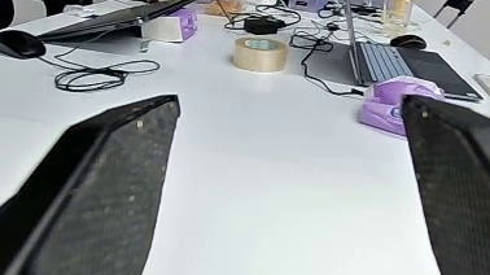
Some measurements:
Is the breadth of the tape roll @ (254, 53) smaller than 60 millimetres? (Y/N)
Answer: N
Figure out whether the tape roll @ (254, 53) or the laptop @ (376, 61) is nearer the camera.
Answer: tape roll
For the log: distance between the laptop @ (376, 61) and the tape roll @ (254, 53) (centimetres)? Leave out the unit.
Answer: 28.6
